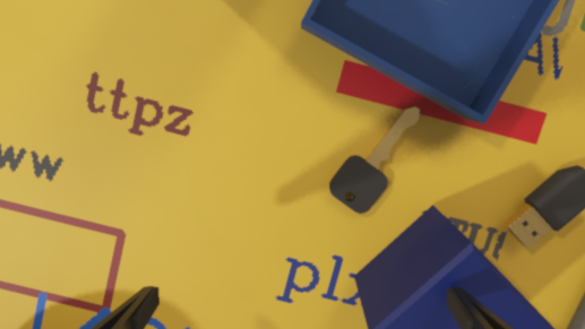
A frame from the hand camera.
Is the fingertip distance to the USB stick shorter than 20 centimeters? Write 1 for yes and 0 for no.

1

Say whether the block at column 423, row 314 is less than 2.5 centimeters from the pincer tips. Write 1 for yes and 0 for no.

0

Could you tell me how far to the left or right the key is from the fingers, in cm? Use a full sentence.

The lateral shift required before the jaws line up with the key is 2.4 centimeters to the right.

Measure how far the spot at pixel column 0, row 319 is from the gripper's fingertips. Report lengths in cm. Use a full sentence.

The distance from the fingertips to the spot at pixel column 0, row 319 is 13.4 centimeters.

